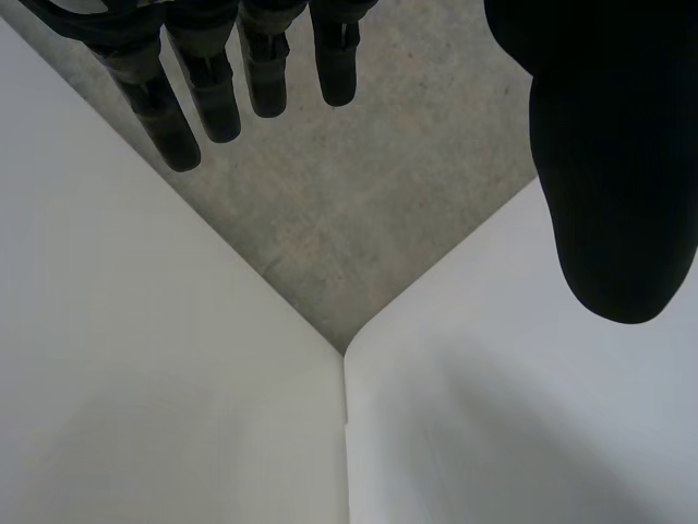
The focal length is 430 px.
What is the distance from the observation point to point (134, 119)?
468mm

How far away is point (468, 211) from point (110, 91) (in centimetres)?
42.8

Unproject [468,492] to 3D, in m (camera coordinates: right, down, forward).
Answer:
(0.066, 0.126, 0.236)

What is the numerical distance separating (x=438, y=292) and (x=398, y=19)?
0.300 meters

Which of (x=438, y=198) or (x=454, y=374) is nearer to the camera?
(x=454, y=374)

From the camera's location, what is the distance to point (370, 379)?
0.428 meters

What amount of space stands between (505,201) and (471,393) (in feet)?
0.983

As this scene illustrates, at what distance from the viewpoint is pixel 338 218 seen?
1.705 ft

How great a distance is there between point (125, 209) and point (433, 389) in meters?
0.304

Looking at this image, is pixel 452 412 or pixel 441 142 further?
pixel 441 142

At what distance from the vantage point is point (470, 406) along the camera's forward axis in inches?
11.35

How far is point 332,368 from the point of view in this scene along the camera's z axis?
0.483 m

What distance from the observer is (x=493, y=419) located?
0.263m

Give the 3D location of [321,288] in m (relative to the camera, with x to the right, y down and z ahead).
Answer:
(-0.037, 0.029, 0.544)

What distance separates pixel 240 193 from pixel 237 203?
0.041 feet

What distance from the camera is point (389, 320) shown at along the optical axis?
0.507 m

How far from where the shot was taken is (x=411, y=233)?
530 millimetres

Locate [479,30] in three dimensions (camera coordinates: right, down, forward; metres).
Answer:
(0.143, -0.260, 0.469)

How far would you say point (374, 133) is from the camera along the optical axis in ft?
1.622

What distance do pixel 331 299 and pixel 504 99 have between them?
315 mm

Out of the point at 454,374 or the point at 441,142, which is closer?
the point at 454,374
